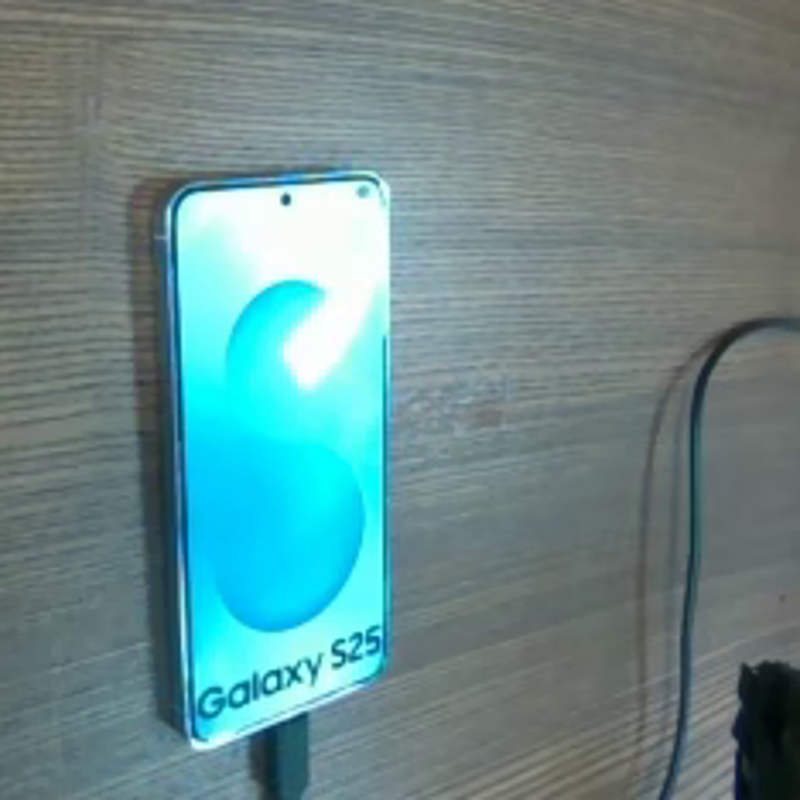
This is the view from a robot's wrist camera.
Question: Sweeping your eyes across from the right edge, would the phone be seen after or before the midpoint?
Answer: After.

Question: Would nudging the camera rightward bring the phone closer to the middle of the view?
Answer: No.

